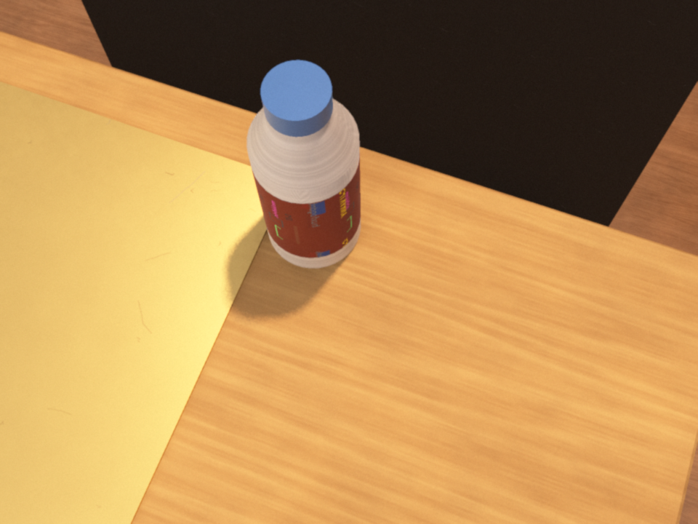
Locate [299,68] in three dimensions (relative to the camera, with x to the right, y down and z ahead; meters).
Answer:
(-0.021, -0.082, 0.369)

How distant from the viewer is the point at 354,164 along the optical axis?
0.40m

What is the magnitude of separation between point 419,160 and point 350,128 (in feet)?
2.81

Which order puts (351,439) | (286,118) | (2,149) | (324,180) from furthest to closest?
(2,149) → (351,439) → (324,180) → (286,118)

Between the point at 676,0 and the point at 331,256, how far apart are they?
0.51 m

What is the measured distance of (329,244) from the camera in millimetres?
453

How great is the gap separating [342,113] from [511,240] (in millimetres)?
143

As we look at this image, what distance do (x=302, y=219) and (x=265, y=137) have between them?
0.05 meters

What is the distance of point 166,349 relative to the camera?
0.46 m

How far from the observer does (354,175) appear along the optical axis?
0.41 meters

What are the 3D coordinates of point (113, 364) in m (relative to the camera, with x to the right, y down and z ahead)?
(-0.125, 0.054, 0.460)

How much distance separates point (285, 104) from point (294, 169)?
34 mm

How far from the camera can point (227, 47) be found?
3.808ft

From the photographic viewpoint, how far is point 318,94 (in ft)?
1.19

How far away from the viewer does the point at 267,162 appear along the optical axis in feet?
1.27

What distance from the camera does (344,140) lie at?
0.39m

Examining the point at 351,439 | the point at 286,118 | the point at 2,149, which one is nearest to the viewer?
the point at 286,118

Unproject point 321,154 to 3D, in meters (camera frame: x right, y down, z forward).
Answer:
(-0.012, -0.047, 0.382)

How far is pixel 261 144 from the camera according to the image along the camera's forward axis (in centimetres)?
38.7

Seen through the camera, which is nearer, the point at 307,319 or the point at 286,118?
the point at 286,118

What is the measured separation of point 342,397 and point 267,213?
10.3cm

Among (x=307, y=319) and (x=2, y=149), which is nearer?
(x=307, y=319)

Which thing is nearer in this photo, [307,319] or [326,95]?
[326,95]
